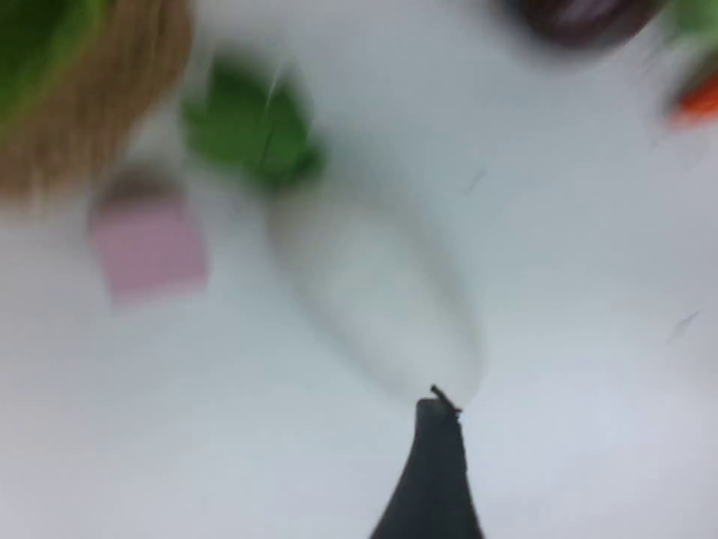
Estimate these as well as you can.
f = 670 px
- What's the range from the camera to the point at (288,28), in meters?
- 0.296 m
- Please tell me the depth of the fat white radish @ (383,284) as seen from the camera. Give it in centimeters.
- 31.7 cm
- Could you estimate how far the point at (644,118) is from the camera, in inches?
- 13.6 in
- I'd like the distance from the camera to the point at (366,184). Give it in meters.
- 0.310 m
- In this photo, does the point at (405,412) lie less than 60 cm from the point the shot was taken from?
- yes
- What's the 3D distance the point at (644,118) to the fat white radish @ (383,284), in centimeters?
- 16.0 cm
